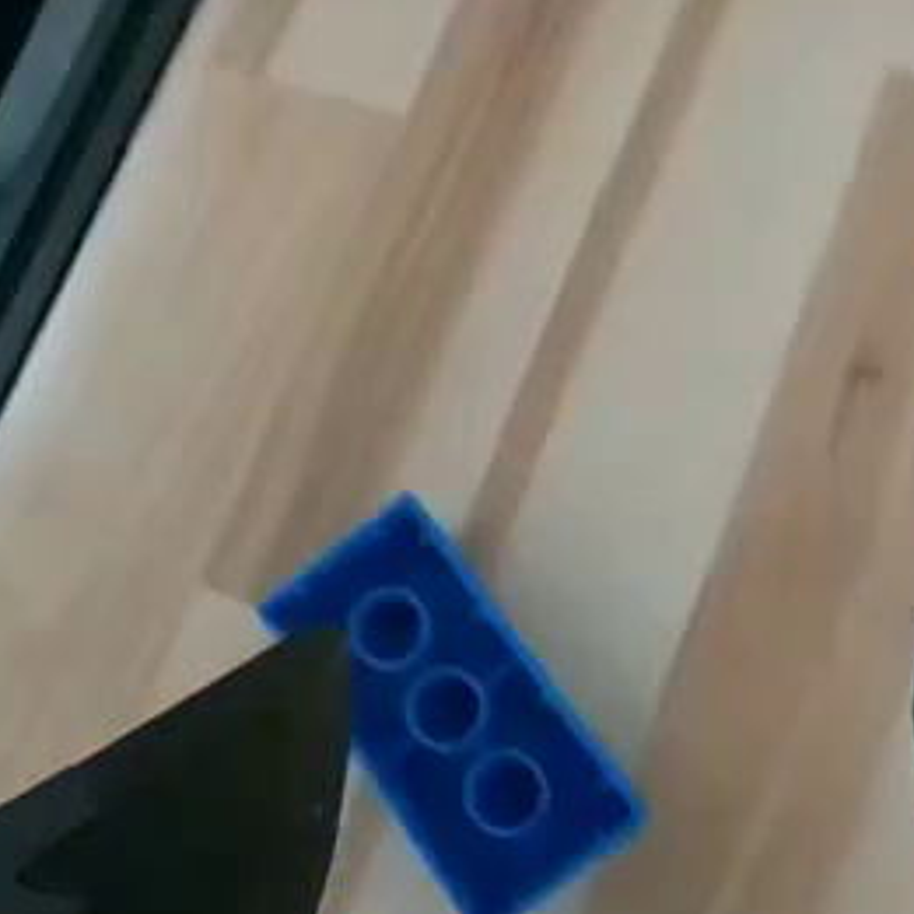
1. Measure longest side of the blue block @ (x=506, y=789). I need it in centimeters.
6 centimeters
